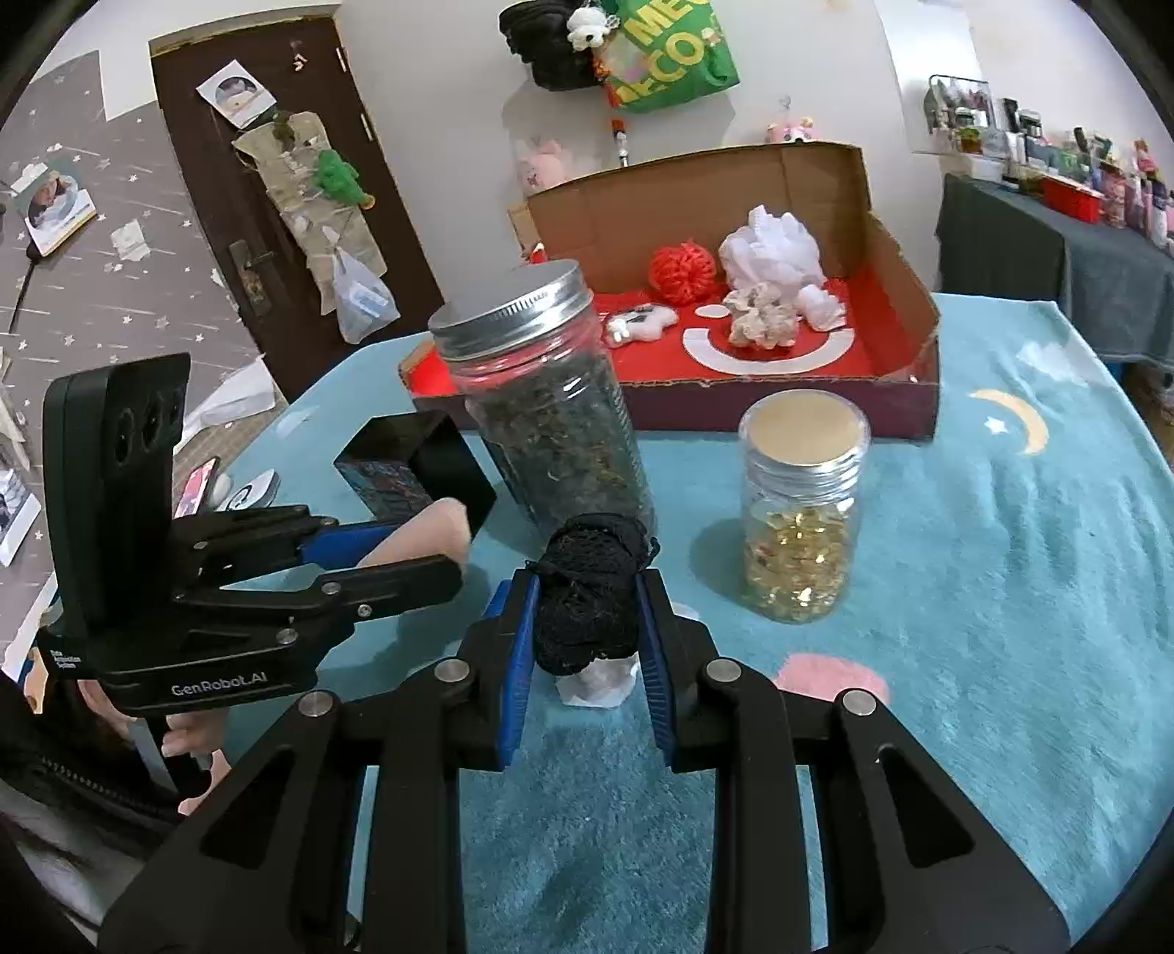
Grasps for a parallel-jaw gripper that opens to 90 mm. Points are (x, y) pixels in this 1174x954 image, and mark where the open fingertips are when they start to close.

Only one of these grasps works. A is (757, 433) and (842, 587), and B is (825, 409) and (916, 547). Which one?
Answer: A

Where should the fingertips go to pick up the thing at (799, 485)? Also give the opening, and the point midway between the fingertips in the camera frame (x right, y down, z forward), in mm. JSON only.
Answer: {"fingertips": [[714, 495], [890, 503]], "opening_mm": 63, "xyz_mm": [73, 10, 139]}

